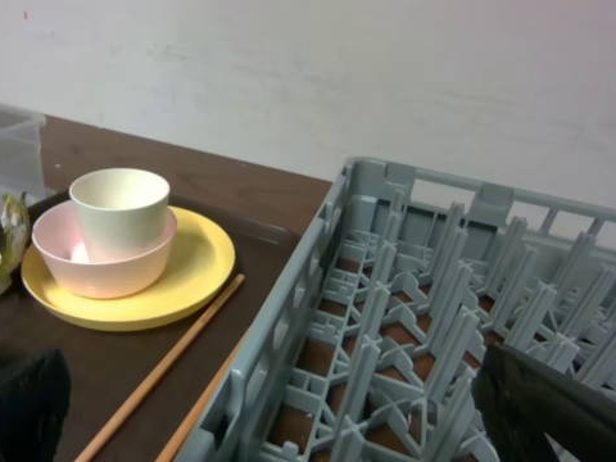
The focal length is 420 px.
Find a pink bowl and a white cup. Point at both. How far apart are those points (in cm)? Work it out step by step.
Pink bowl: pixel (111, 280), depth: about 32.9 cm
White cup: pixel (119, 196), depth: about 35.5 cm
Difference in the image plane: about 6.8 cm
Depth difference = 35.5 - 32.9 = 2.6 cm
Total distance = sqrt(difference in the image plane^2 + depth difference^2) = sqrt(6.8^2 + 2.6^2) = 7.3 cm
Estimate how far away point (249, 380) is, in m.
0.195
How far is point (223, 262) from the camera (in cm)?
39.9
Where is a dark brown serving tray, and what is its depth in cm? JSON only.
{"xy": [8, 326], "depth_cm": 31.4}
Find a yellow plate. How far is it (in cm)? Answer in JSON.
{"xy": [190, 281], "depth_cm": 37.6}
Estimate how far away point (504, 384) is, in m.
0.080
